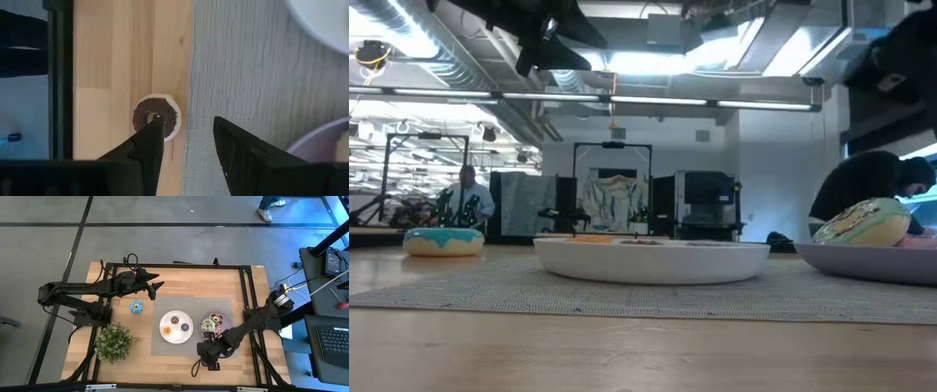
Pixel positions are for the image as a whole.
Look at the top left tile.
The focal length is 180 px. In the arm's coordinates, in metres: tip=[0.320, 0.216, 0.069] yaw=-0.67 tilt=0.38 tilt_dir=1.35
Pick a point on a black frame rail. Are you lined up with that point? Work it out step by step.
Black frame rail: at (60, 81)
Going straight down, the gripper lands at: (197, 114)
Offset right in the image ≈ -0.151 m
Offset up in the image ≈ 0.035 m
Image right, in the arm's axes = (cos(yaw), sin(yaw)) = (cos(-0.67), sin(-0.67)) = (0.784, -0.621)
Image up, in the arm's axes = (-sin(yaw), cos(yaw)) = (0.621, 0.784)
Move = offset right × image right + offset up × image up = -0.151 × (0.784, -0.621) + 0.035 × (0.621, 0.784) = (-0.097, 0.121) m
New position = tip + move = (0.320, 0.216) + (-0.097, 0.121) = (0.223, 0.337) m
Length of the move = √((-0.097)² + 0.121²) = 0.155 m
Lined up (within 0.02 m)? 0.155 ≥ 0.02, so no
